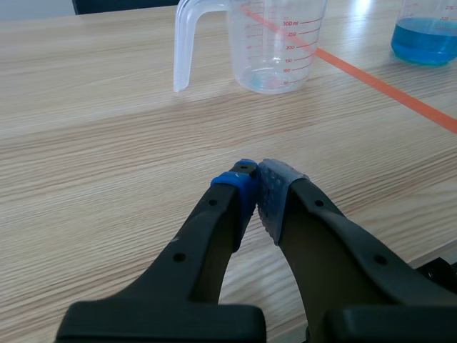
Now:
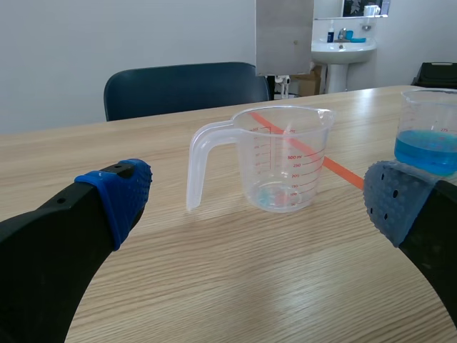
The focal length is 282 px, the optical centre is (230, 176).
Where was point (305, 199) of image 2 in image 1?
[298, 79]
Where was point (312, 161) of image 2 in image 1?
[308, 32]
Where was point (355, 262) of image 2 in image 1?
[345, 134]
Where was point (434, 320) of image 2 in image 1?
[413, 175]
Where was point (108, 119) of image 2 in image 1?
[77, 12]
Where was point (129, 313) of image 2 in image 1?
[123, 175]
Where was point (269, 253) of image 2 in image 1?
[261, 127]
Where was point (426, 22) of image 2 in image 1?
out of view
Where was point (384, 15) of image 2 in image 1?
out of view
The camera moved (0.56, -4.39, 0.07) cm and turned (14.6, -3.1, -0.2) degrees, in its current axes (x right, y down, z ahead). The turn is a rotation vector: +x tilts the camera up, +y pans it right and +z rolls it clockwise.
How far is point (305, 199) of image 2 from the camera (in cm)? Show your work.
Match in image 1: (298, 79)
Lens distortion: small
Corrected for the turn = (298, 79) rotated by (-14.6, 3.1, 0.2) degrees = (311, 154)
Disparity in y = 154 − 199 = -45 px
Pixels from centre = 154 − 176 = -22 px
Depth = (focal length × move down − pixels from centre × move ahead) / disparity = (282 × (-4.39) − (-22) × 0.07) / (-45) = (-1237.98 − (-1.54)) / (-45) = -1236.44 / (-45) = 27.5 cm
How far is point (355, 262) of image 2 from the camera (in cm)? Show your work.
Match in image 1: (345, 134)
Lens distortion: small
Corrected for the turn = (345, 134) rotated by (-14.6, 3.1, 0.2) degrees = (363, 207)
Disparity in y = 207 − 262 = -55 px
Pixels from centre = 207 − 176 = 31 px
Depth = (focal length × move down − pixels from centre × move ahead) / disparity = (282 × (-4.39) − 31 × 0.07) / (-55) = (-1237.98 − 2.17) / (-55) = -1240.15 / (-55) = 22.5 cm
